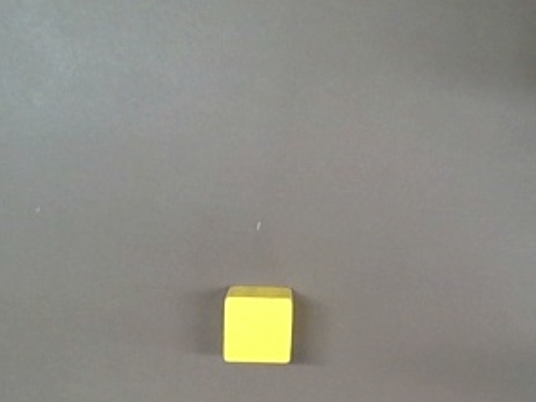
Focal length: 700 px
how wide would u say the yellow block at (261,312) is 4.9 centimeters
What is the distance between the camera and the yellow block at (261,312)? 51.5 centimeters
